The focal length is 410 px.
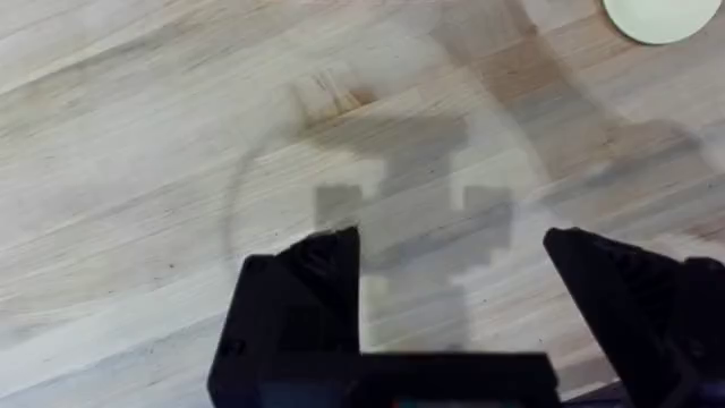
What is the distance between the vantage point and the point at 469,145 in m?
0.401

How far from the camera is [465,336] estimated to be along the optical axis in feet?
1.384

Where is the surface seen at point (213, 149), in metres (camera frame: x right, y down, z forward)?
(-0.141, -0.057, 0.401)

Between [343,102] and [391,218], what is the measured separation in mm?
121

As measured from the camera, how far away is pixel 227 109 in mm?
397

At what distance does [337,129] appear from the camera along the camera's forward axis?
0.399m

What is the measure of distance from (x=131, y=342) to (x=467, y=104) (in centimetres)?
41.2

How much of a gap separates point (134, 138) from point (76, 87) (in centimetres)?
7.1

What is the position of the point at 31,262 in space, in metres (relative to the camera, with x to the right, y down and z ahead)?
(-0.327, 0.054, 0.411)

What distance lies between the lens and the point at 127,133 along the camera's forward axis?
1.308ft

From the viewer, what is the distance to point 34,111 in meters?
0.396

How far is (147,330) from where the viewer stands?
420 mm

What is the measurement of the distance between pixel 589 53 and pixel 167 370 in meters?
0.522

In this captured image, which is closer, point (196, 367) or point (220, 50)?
point (220, 50)

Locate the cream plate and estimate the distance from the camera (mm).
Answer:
[659,17], 383 mm

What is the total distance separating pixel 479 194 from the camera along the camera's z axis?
1.333 feet
